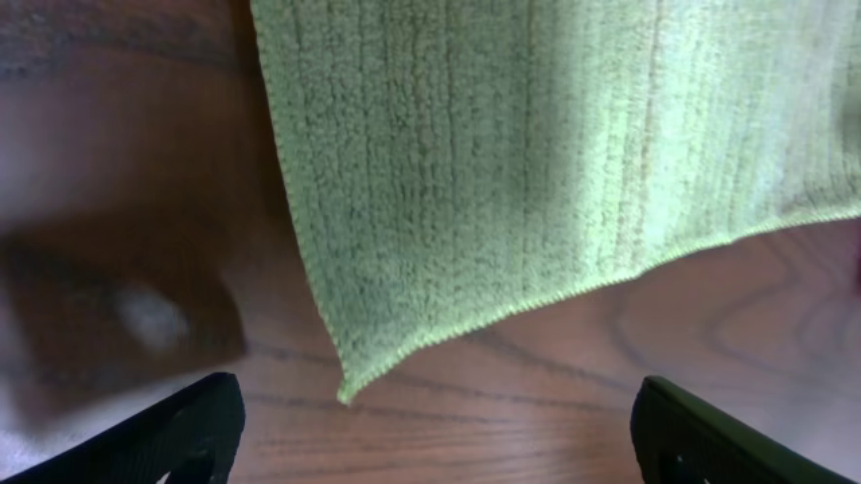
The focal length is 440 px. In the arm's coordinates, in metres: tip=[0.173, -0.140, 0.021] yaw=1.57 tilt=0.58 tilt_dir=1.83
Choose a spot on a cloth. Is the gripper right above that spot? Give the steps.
Cloth: pixel (536, 143)
Going straight down, the gripper lands at: (373, 339)
Error right in the picture ≈ 0.057 m
Error up in the picture ≈ 0.050 m
Picture right, in the arm's axes = (cos(yaw), sin(yaw)) = (cos(1.57), sin(1.57)) = (0.001, 1.000)
Picture up, in the arm's axes = (-sin(yaw), cos(yaw)) = (-1.000, 0.001)
Move = error right × picture right + error up × picture up = 0.057 × (0.001, 1.000) + 0.050 × (-1.000, 0.001) = (-0.050, 0.057) m
Target = tip + move = (0.173, -0.140) + (-0.050, 0.057) = (0.123, -0.083) m
Length of the move = √((-0.050)² + 0.057²) = 0.076 m
Lined up (within 0.02 m)? 0.076 ≥ 0.02, so no
